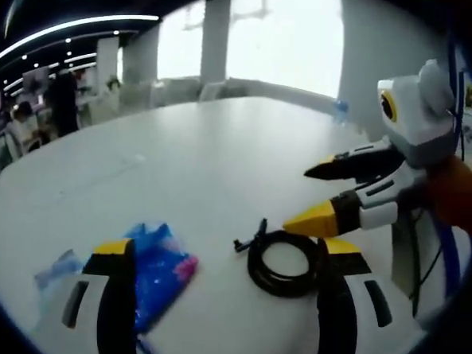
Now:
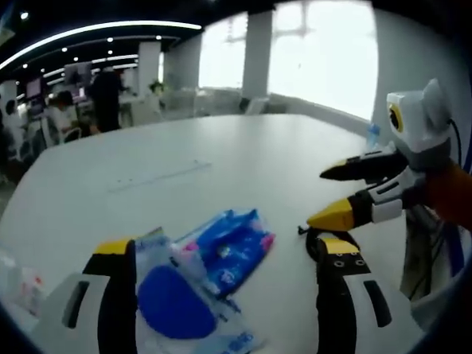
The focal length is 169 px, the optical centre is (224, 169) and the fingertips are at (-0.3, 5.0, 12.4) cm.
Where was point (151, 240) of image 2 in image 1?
[61, 266]
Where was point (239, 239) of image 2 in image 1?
[150, 263]
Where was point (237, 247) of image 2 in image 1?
[148, 274]
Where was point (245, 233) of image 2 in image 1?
[158, 255]
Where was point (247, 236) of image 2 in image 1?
[161, 260]
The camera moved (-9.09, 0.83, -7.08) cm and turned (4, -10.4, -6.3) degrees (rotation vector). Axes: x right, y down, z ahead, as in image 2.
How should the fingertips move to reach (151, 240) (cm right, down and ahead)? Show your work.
Same point in image 1: (61, 266)
Lens distortion: too large to triangulate
Depth ≈ 21.3 cm
Right of the camera ≈ -10.6 cm
Down from the camera ≈ 10.3 cm
Offset = (right, down, depth) - fingertips = (-10.6, 10.3, 21.3) - (-0.3, 5.0, 12.4) = (-10.3, 5.3, 8.9) cm
Would the fingertips close on that exact spot? no
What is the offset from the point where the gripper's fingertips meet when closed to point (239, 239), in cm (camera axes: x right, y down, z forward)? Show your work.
Same point in image 1: (150, 263)
Lens distortion: too large to triangulate
Depth ≈ 23.1 cm
Right of the camera ≈ 2.1 cm
Down from the camera ≈ 10.1 cm
Offset = (right, down, depth) - fingertips = (2.1, 10.1, 23.1) - (-0.3, 5.0, 12.4) = (2.4, 5.1, 10.7) cm
Would the fingertips close on that exact spot? no
